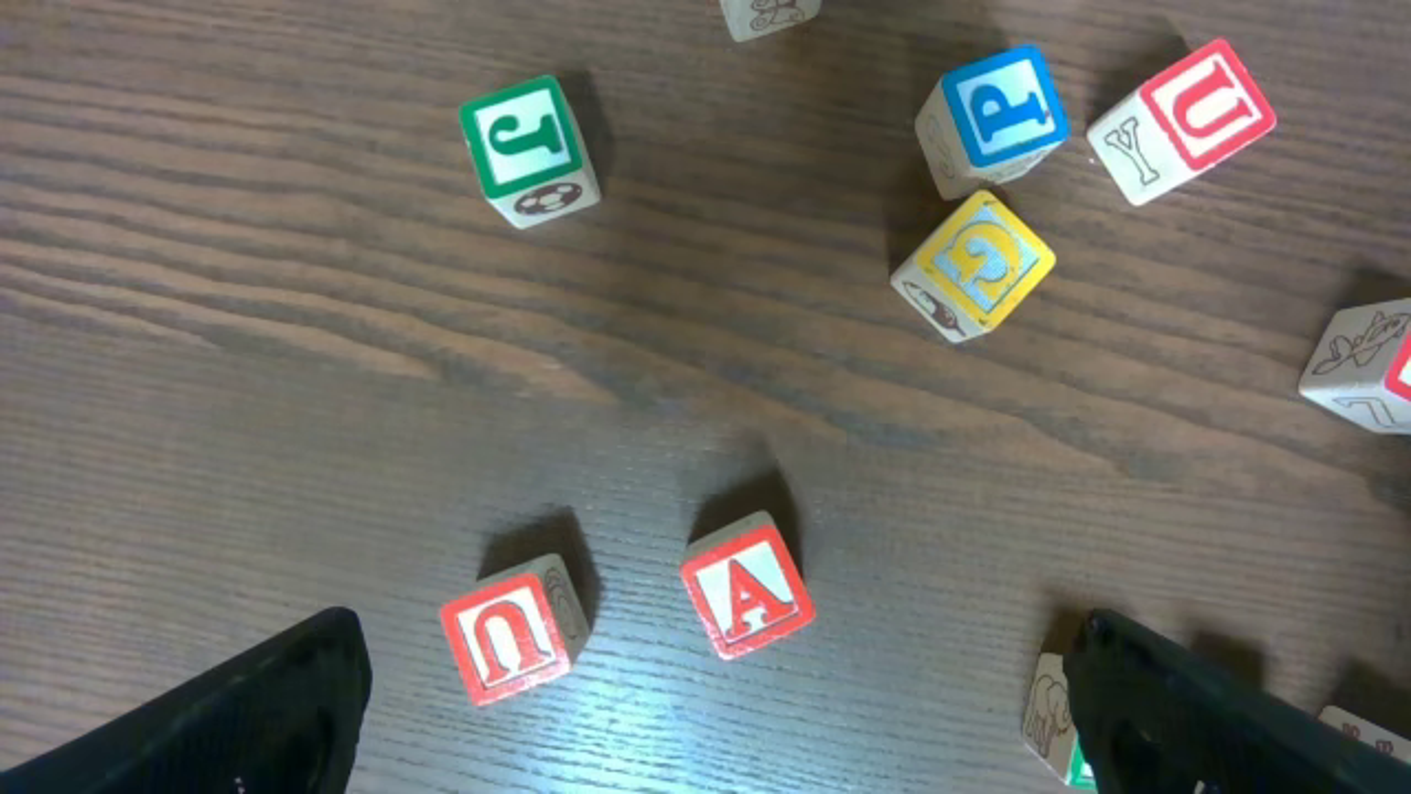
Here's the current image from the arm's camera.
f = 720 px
The wooden cube at <516, 625> is approximately 3.7cm in width.
